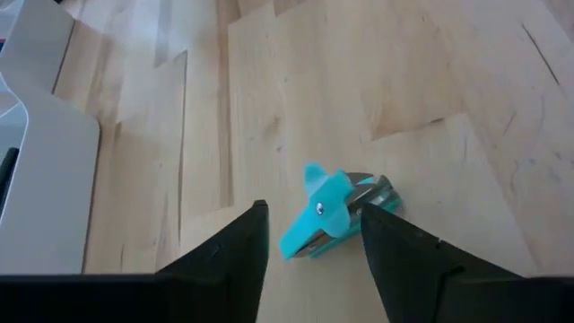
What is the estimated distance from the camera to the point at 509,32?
0.180 m

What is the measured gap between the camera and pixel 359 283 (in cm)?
15.9

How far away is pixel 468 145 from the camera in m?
0.164

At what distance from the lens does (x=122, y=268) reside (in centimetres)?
23.8

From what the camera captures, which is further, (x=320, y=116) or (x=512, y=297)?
(x=320, y=116)

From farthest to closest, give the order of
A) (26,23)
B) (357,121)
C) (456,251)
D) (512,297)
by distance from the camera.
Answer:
(26,23)
(357,121)
(456,251)
(512,297)

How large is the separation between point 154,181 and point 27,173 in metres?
0.089

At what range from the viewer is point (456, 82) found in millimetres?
182

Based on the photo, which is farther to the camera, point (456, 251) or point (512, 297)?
point (456, 251)

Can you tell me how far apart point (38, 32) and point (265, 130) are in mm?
405

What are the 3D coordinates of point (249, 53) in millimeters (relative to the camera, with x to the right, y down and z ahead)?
(-38, -108, 280)

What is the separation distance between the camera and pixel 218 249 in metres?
0.069

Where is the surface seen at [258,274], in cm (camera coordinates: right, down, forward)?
(-0.9, 3.3, 8.8)

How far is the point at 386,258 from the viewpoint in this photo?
84 mm

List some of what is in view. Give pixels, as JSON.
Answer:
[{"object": "teal plastic staple remover", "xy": [327, 211]}]

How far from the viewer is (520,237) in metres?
0.137

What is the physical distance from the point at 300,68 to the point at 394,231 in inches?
7.64

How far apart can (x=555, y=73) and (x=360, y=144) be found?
0.112 meters
